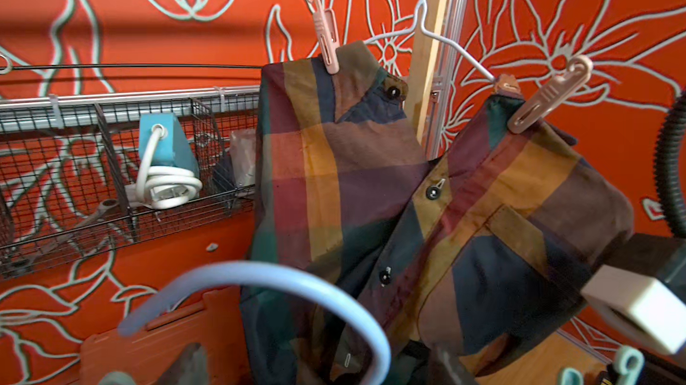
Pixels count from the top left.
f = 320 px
If the plaid shirt located at (464, 247) were pushed to the right in the image, would it end up nearer the photo's centre?
no
Which way should the camera pan to bring the plaid shirt located at (464, 247) to the middle of the frame: left or right?
right
